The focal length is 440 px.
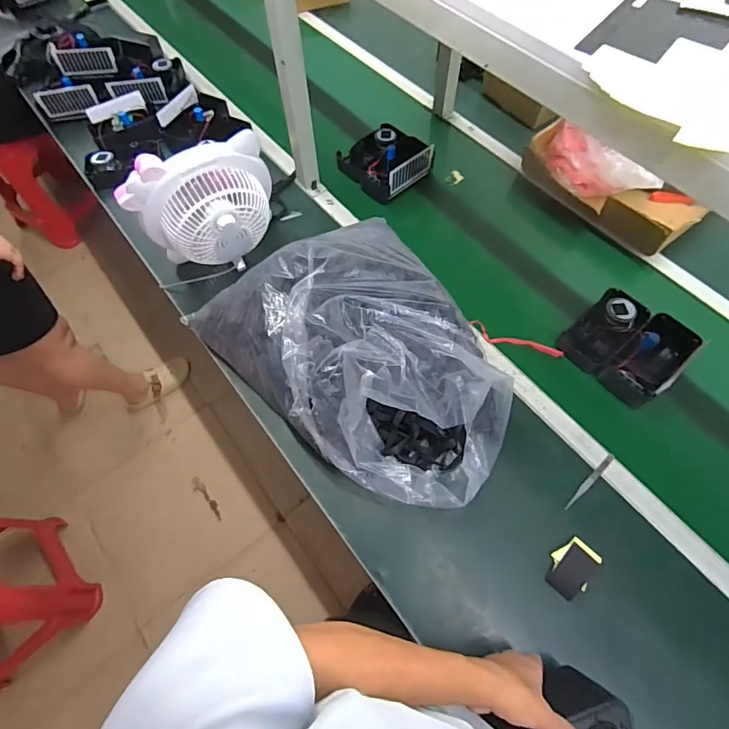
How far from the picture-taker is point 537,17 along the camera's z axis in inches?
18.55

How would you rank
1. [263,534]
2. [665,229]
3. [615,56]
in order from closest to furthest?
[615,56] → [665,229] → [263,534]

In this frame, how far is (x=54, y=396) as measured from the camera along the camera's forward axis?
1.545 m

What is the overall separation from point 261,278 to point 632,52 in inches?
23.43

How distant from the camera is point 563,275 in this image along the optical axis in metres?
1.076

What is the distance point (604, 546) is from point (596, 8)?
27.83 inches

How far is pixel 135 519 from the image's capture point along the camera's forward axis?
57.68 inches

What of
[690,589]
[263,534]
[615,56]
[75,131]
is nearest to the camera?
[615,56]

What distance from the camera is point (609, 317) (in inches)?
33.58

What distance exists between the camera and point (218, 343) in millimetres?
833

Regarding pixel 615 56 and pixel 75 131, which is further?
pixel 75 131

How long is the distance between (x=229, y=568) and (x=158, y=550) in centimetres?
25.0

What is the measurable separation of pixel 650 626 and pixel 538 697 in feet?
0.893

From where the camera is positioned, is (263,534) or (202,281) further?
(263,534)

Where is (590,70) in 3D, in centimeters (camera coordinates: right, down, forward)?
(21.7, -28.3, 42.2)

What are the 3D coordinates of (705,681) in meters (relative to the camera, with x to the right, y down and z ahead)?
(0.468, 0.435, 0.611)

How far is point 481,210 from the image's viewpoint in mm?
1179

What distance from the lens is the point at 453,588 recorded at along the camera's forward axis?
677 mm

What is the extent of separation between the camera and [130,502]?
1.480 metres

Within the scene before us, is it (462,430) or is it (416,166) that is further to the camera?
(416,166)

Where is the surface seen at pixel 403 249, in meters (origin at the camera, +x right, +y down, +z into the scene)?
(0.073, -0.220, 0.837)

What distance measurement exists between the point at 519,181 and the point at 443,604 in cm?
94.8

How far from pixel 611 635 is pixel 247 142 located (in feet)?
3.215
